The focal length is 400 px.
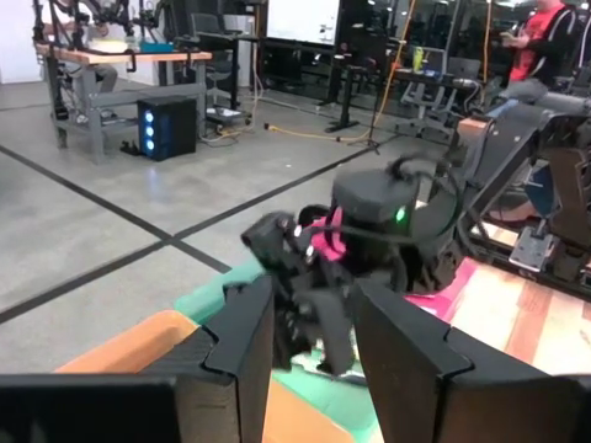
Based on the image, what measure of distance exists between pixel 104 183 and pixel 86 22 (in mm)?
1161

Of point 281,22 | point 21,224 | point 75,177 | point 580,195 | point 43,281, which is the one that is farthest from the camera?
point 281,22

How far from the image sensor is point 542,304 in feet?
2.110

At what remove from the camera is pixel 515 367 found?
0.062 meters

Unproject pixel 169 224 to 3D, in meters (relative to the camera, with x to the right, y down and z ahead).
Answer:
(-0.754, 0.018, 2.338)

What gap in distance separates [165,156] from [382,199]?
10.494 ft

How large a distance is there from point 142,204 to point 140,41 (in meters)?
1.457

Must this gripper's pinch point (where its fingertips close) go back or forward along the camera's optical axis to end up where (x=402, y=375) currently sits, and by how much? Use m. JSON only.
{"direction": "back", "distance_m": 0.036}

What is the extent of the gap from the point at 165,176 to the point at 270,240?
285.4 cm

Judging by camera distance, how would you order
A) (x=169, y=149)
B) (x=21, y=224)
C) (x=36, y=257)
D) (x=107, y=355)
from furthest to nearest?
(x=169, y=149)
(x=21, y=224)
(x=36, y=257)
(x=107, y=355)

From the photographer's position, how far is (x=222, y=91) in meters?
4.869

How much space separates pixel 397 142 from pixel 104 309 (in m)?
3.482

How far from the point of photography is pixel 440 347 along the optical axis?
6.7 cm

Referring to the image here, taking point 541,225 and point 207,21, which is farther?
point 207,21

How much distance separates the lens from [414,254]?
36.6 centimetres

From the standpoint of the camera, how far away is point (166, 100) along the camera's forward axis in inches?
123.51

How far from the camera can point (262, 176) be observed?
312.7 centimetres

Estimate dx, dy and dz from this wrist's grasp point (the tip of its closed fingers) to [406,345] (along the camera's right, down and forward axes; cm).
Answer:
(1.5, 0.2, -3.8)

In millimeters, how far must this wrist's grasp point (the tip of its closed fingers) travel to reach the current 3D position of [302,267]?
204

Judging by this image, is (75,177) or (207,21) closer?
(75,177)

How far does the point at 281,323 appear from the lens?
28.1cm

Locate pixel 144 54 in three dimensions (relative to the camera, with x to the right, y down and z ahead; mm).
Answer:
(-1126, -1241, 2908)

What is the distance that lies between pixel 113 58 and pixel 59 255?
152.6 centimetres

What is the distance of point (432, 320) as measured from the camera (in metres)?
0.079

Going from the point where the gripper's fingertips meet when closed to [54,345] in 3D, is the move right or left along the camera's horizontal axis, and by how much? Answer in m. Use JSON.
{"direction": "left", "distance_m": 0.916}

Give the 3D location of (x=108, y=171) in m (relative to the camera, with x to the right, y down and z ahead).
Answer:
(-1.408, -0.376, 2.929)

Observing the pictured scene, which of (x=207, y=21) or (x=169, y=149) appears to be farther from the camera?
(x=207, y=21)
